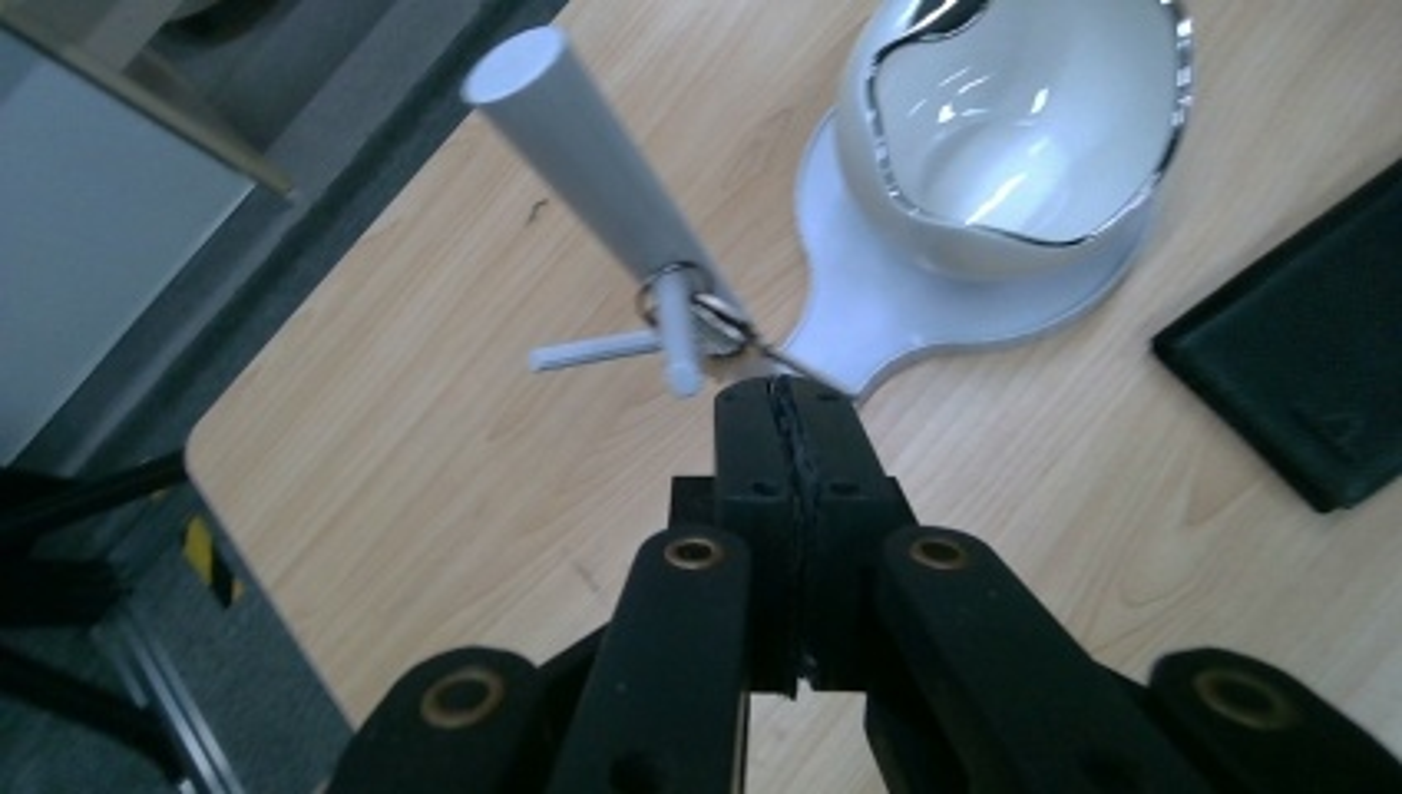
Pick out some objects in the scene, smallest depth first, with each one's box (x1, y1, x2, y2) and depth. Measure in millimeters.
1. white plastic stand: [463, 26, 744, 397], 127 mm
2. black leather wallet: [1154, 162, 1402, 513], 289 mm
3. white cup: [837, 0, 1190, 278], 350 mm

